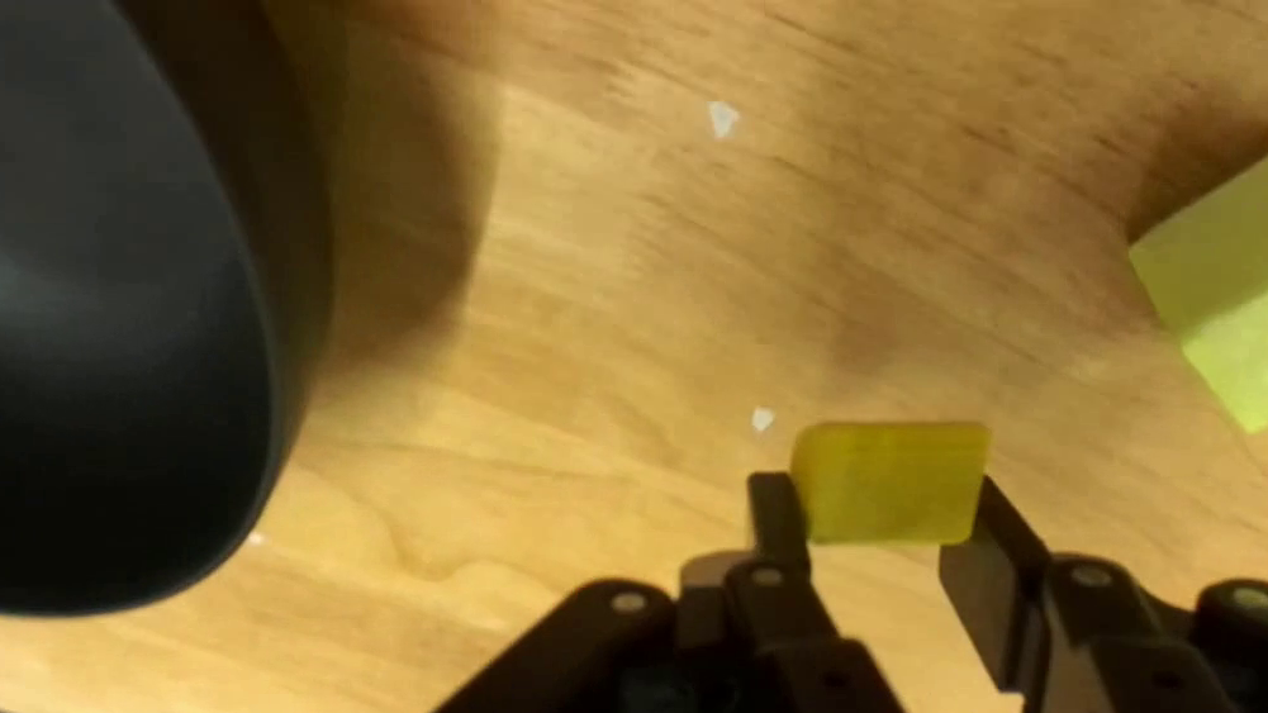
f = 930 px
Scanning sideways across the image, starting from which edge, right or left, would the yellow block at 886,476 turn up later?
left

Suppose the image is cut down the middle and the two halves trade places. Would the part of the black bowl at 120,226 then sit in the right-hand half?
yes

